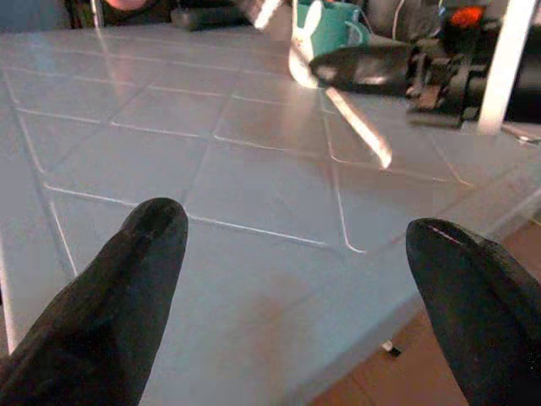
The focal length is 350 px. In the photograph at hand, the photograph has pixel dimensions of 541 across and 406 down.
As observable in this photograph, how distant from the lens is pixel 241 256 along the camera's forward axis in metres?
0.19

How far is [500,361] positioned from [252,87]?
0.39 meters

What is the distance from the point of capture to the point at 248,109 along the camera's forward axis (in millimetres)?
359

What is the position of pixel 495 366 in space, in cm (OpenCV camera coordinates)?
(4.2, 3.1, 6.5)

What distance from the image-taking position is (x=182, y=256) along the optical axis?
10.0 centimetres

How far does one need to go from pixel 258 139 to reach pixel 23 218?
18.1 cm

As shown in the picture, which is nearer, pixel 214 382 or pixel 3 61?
pixel 214 382

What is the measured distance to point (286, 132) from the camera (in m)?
0.32

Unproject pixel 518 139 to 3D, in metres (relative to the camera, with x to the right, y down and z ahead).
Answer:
(0.244, -0.063, 0.339)

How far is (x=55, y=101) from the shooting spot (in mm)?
351

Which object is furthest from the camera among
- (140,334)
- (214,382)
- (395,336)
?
(395,336)

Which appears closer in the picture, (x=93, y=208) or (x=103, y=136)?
(x=93, y=208)

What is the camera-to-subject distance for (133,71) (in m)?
0.44

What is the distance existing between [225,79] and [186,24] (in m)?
0.29

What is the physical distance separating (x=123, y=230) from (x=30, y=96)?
15.02 inches

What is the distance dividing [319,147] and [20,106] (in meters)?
0.30

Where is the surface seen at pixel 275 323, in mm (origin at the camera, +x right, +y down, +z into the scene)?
(1, 56, 158)

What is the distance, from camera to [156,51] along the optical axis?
0.52 meters

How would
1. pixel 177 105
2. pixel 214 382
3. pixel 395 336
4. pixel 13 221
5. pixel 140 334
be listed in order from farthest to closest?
pixel 177 105
pixel 13 221
pixel 395 336
pixel 214 382
pixel 140 334

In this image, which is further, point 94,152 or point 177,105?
point 177,105

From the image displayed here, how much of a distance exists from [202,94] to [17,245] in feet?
0.84

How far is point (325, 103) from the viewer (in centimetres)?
38.3

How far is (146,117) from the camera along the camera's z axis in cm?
32.8
